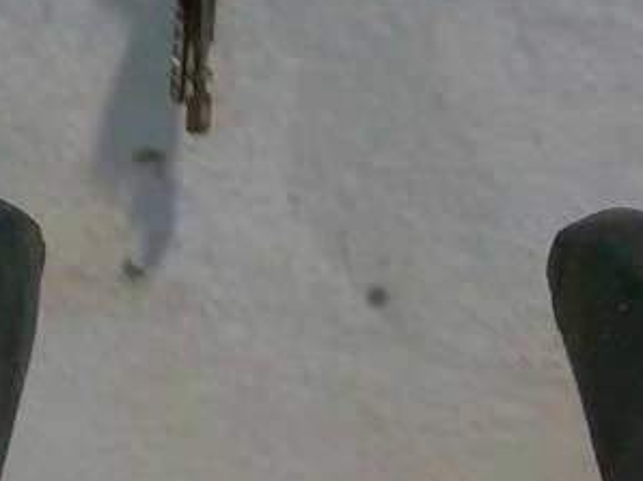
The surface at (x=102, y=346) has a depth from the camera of 8 in.
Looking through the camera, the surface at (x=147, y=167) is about 7 in away.
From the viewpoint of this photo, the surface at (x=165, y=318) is 8 in away.
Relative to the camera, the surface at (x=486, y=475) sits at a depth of 7 in.
